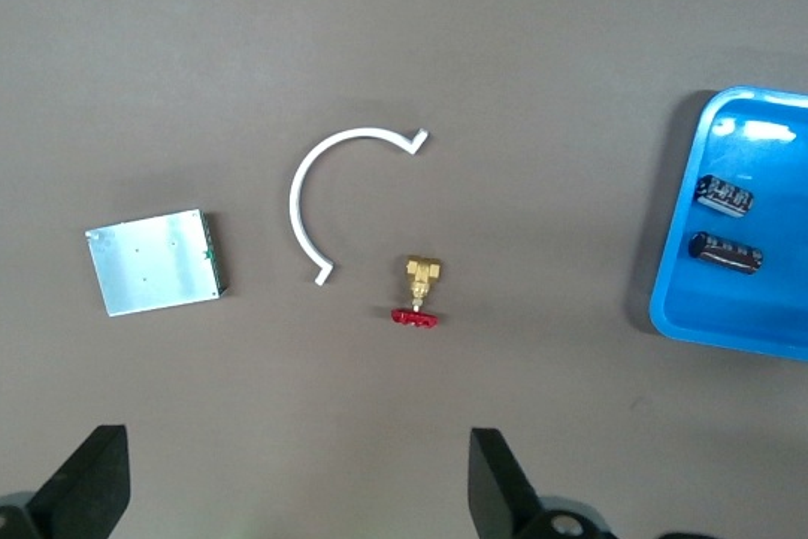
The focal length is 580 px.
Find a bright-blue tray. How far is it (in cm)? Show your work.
Location: (750, 144)
Endpoints: (728, 90), (728, 347)
Size in the image = 347 - 90 = 257 px
Physical size ≈ 26.4 cm
Distance = focal length × physical size / size in the image = 580 × 26.4 / 257 = 59.6 cm
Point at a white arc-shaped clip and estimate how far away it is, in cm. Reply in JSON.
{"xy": [378, 133], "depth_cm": 60.5}
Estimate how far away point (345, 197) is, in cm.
63.3
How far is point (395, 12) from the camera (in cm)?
59.5
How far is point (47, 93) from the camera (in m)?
0.633
